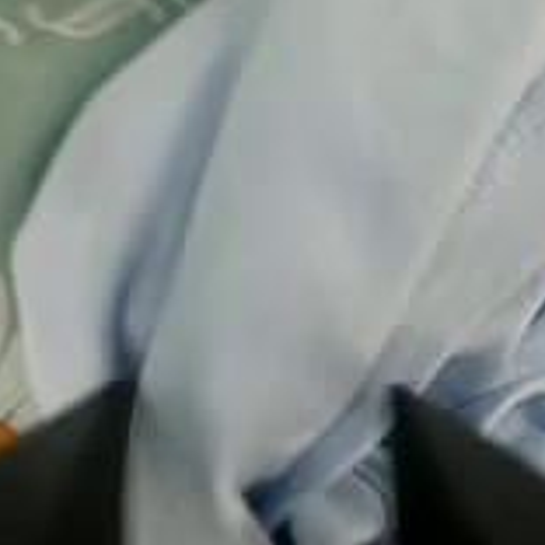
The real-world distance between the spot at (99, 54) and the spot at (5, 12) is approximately 0.9 in.
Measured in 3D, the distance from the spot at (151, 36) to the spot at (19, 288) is 2.8 in.
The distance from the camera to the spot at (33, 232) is 8.3 in.
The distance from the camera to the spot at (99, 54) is 8.1 in.
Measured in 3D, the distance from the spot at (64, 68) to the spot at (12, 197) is 1.3 in.
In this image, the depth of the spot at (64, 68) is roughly 8.0 in.
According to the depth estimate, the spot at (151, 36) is 8.3 in from the camera.
